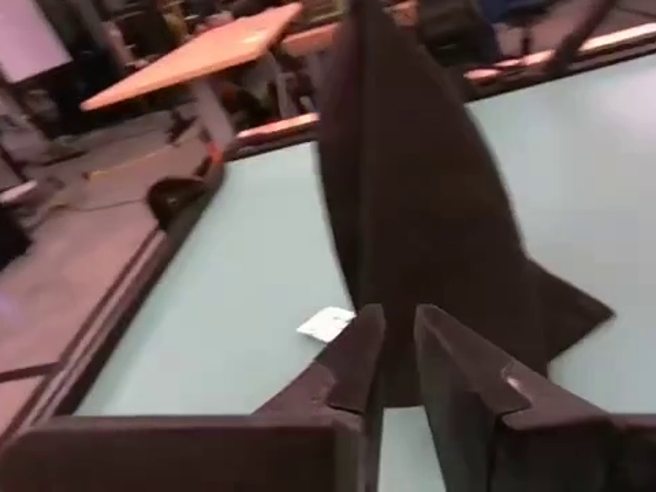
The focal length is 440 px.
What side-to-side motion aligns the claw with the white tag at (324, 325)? 3.8 centimeters to the left
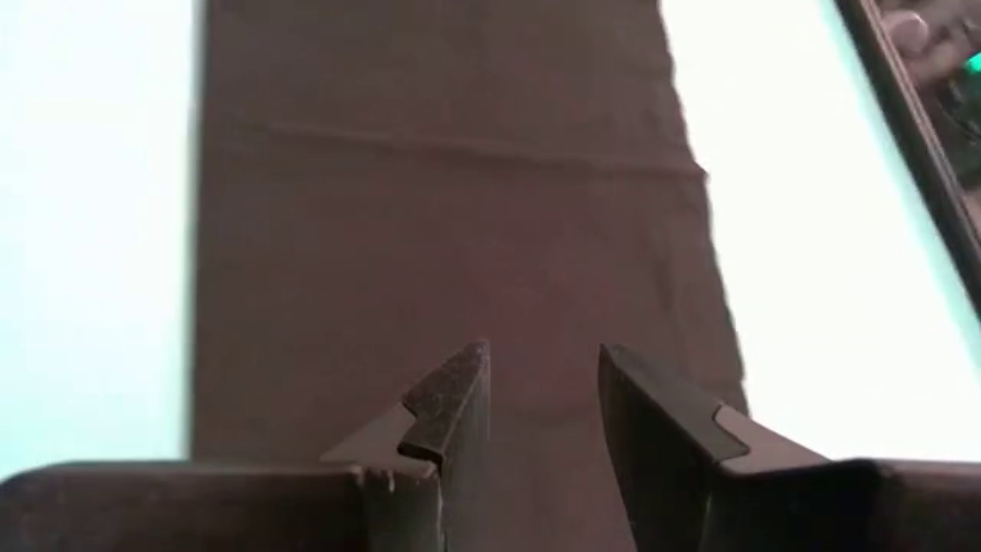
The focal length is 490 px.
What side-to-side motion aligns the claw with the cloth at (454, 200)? 2.7 centimeters to the left
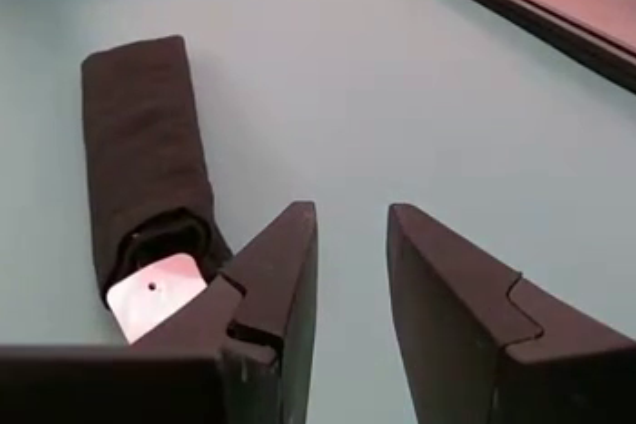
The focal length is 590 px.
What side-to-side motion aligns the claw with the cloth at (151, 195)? 7.0 centimeters to the left
